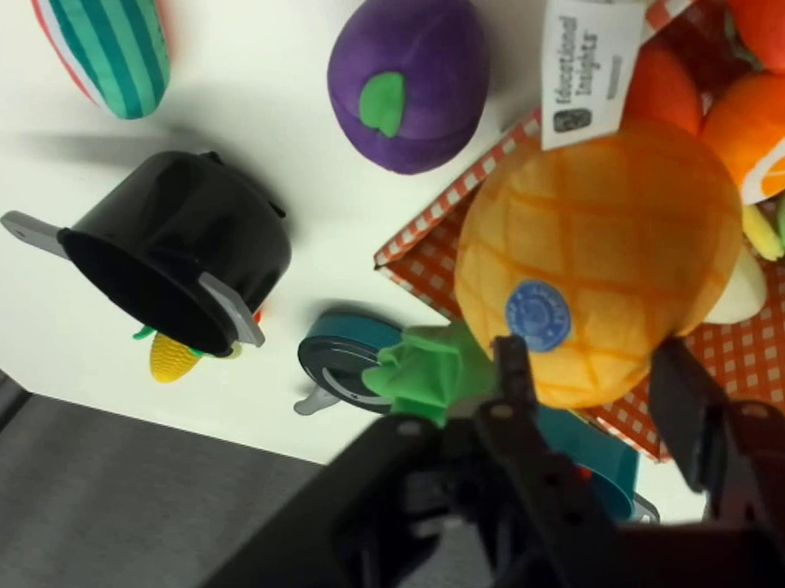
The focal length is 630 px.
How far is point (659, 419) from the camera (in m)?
0.164
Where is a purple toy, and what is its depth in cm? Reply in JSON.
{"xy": [409, 68], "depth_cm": 21.4}
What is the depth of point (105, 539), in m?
1.381
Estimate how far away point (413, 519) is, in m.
0.117
